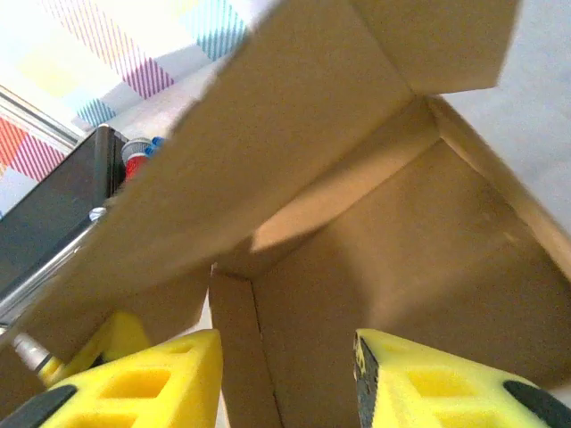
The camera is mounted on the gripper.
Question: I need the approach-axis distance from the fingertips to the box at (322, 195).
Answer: Roughly 16.2 cm.

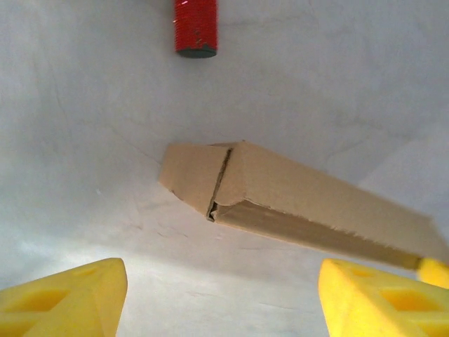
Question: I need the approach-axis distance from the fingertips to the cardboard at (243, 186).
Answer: Roughly 4.2 cm.

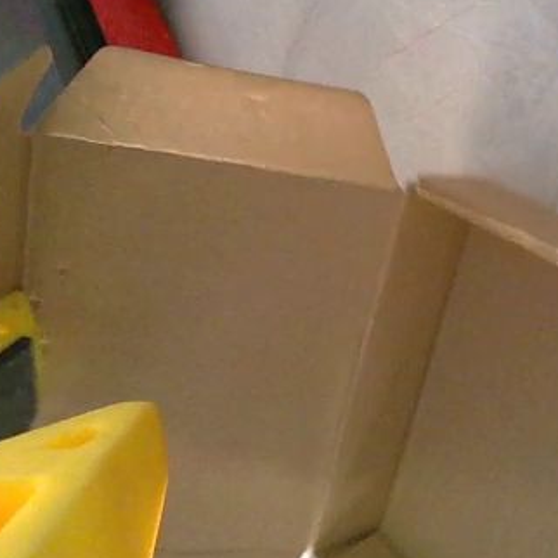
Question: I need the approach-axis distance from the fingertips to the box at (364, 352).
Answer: Roughly 15.2 cm.

